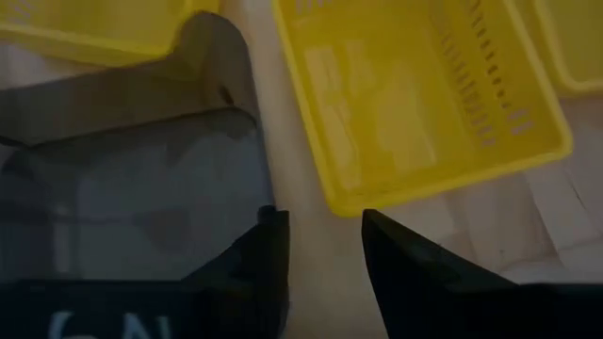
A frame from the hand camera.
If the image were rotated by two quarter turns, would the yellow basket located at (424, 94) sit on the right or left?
left
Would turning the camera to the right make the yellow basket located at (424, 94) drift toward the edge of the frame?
no
